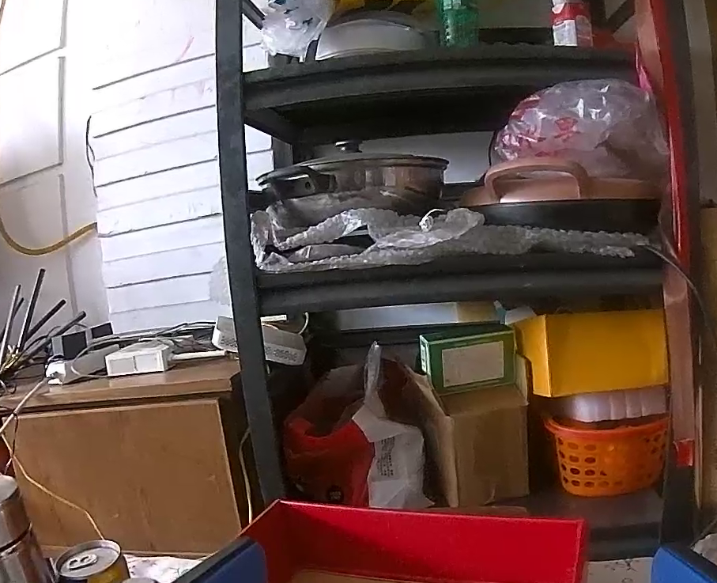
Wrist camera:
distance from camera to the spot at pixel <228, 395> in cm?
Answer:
76.6 cm or so.
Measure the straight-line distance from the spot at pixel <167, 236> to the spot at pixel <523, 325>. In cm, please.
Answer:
Somewhere around 67.0 cm.
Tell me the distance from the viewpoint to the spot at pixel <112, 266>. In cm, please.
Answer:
Depth: 110.7 cm.
